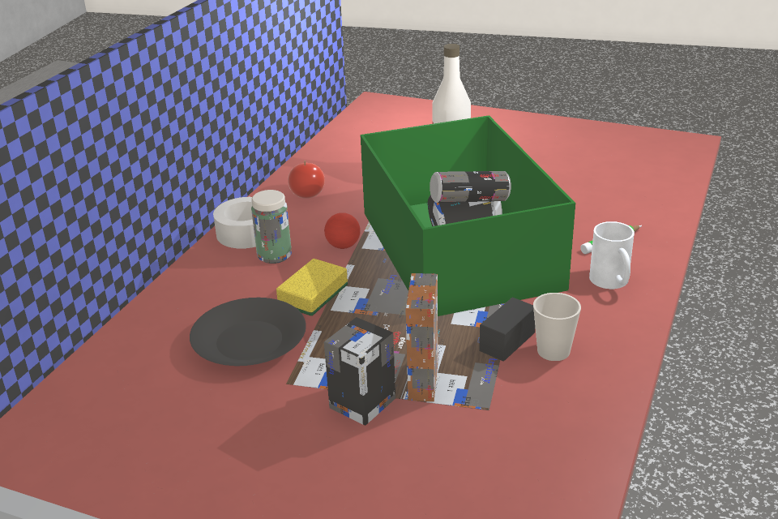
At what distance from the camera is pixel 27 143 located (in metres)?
1.422

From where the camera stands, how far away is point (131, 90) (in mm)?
1632

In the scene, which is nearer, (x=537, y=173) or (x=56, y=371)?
(x=56, y=371)

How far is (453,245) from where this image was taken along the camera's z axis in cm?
150.8

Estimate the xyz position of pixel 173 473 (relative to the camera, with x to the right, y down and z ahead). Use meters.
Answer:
(-0.291, 0.289, 1.282)

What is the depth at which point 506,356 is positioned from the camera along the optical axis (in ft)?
4.809

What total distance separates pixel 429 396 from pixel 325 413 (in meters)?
0.153

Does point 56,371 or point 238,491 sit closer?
point 238,491

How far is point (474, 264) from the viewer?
1.540 metres

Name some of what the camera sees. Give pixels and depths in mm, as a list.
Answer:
- block (506,329): 1445 mm
- box (360,370): 1298 mm

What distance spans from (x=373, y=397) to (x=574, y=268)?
20.51 inches

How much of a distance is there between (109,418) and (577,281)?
31.70 inches

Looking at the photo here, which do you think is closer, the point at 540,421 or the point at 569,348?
the point at 540,421

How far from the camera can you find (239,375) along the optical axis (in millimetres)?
1456

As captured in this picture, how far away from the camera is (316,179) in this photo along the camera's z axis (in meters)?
1.904

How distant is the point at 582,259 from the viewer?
170.8cm

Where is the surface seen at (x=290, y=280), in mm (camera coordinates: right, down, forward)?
(-168, 37, 1615)

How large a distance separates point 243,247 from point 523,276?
0.538 meters
